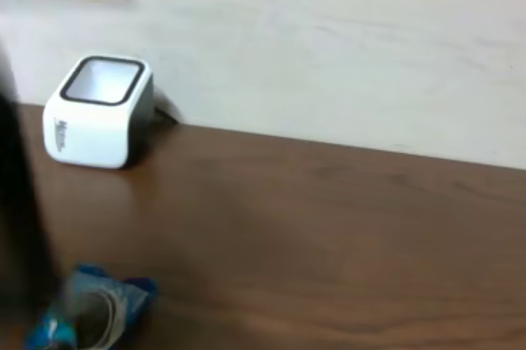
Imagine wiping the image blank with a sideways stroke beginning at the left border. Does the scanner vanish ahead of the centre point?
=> yes
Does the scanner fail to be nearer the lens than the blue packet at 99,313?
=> yes
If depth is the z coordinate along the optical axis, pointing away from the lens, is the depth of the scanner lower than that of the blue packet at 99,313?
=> no
